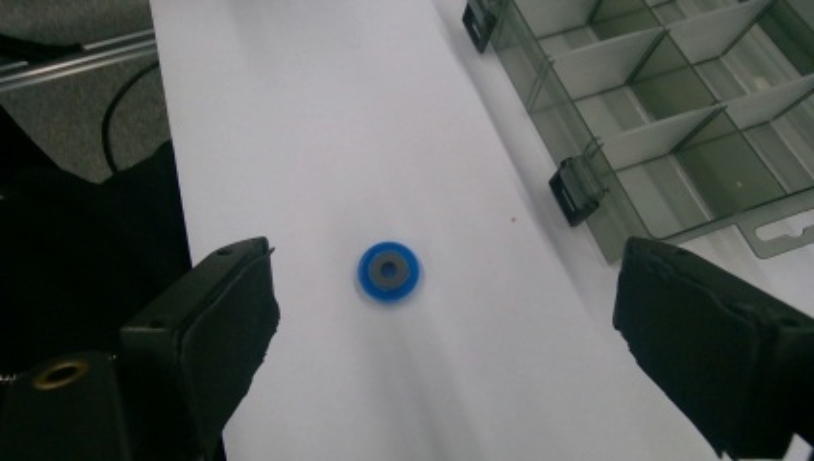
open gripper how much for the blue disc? approximately 0.028 metres
